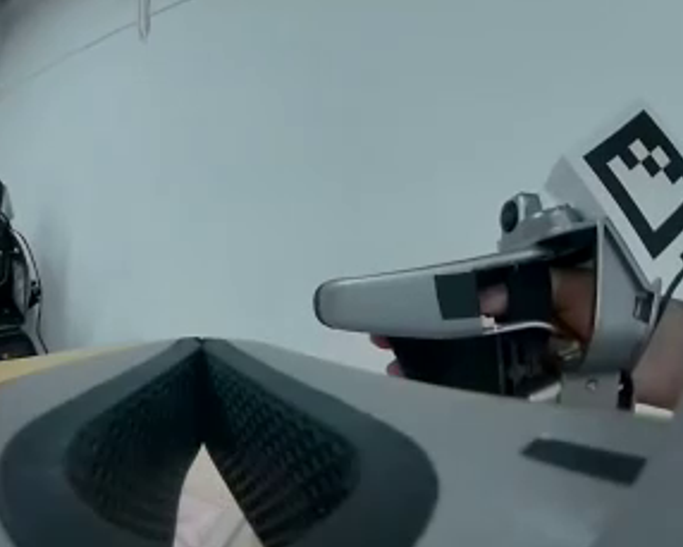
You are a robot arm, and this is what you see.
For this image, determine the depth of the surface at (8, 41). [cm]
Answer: 148.5 centimetres.
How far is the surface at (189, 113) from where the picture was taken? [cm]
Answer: 115.6 centimetres.
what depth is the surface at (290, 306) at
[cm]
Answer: 112.7 centimetres.
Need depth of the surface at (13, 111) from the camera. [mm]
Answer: 1456 millimetres.
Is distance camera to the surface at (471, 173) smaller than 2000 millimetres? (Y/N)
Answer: Y.
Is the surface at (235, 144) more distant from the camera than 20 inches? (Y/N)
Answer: Y.
